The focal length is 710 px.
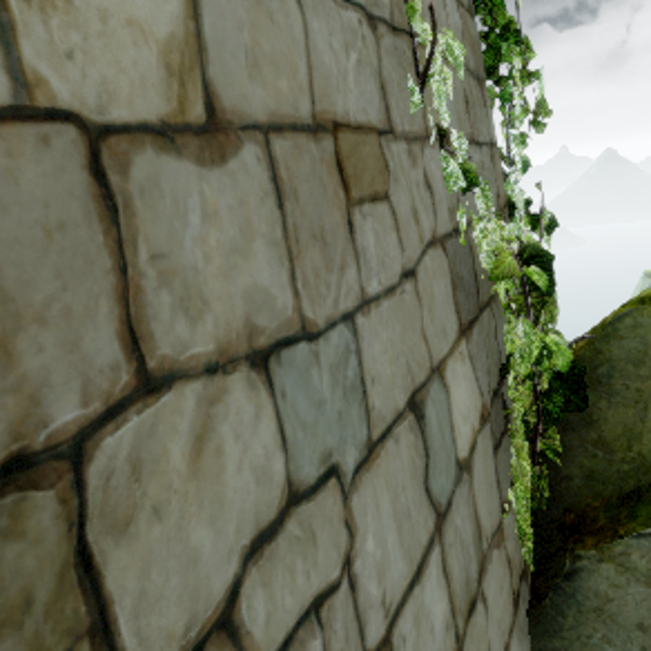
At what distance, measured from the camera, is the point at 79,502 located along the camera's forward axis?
809mm

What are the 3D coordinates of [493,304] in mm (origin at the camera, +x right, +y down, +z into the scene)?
(770, -115, 3268)

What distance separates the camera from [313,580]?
1.31 m

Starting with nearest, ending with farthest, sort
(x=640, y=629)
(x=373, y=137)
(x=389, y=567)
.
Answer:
(x=389, y=567) < (x=373, y=137) < (x=640, y=629)

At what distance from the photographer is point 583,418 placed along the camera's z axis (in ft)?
10.7

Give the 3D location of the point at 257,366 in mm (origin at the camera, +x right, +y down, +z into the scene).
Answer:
(-111, 60, 1190)

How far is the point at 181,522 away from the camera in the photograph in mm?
975

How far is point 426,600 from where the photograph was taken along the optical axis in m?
1.87

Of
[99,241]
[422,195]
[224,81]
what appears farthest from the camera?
[422,195]

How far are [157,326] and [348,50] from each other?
1.11 m

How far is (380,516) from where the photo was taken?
164 centimetres

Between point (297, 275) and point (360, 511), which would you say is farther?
point (360, 511)

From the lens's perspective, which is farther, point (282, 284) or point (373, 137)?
point (373, 137)

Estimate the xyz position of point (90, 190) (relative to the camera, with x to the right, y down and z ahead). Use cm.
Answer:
(-29, -17, 86)

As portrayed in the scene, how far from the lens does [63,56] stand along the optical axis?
82 centimetres

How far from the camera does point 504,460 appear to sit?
3.04 m

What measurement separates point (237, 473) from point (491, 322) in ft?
7.26

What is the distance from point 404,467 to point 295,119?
91 centimetres

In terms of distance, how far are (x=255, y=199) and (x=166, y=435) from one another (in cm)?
45

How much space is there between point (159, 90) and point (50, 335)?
41 centimetres

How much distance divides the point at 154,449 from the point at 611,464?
266 centimetres

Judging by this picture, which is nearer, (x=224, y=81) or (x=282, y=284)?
(x=224, y=81)

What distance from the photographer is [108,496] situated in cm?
87
